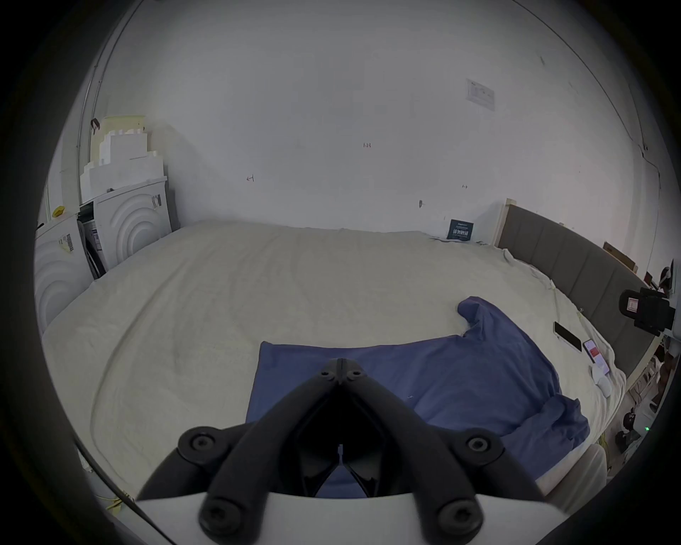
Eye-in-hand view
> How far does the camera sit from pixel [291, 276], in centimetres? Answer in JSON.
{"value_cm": 57.1}
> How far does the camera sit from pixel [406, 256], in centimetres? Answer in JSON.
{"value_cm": 77.0}
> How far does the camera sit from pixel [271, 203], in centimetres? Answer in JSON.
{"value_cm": 106.9}
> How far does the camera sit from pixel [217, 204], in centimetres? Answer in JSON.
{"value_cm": 106.6}
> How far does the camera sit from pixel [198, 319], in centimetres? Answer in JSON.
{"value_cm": 38.1}
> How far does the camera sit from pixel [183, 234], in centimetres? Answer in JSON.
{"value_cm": 85.4}
